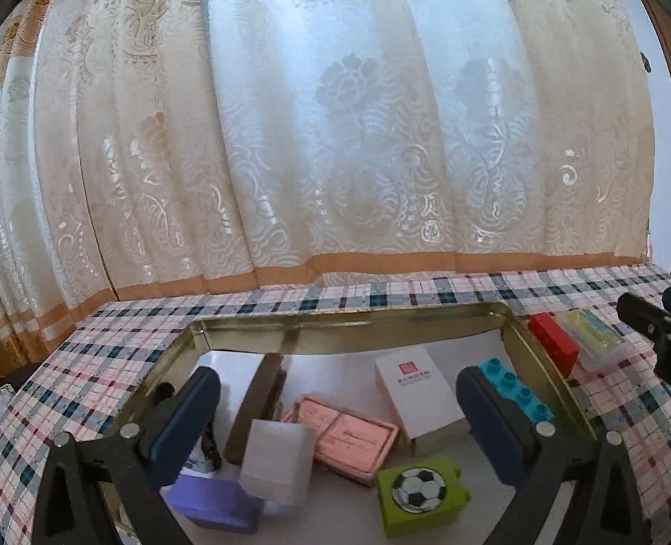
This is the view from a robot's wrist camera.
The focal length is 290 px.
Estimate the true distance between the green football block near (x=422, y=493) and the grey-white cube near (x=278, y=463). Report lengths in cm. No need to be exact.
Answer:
8 centimetres
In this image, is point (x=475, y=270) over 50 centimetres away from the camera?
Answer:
Nope
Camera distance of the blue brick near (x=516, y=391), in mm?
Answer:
135 millimetres
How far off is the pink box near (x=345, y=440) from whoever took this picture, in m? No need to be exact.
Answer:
0.15 metres
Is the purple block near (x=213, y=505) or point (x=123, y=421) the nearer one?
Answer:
The purple block near (x=213, y=505)
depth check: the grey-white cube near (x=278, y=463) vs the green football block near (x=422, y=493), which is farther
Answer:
The grey-white cube
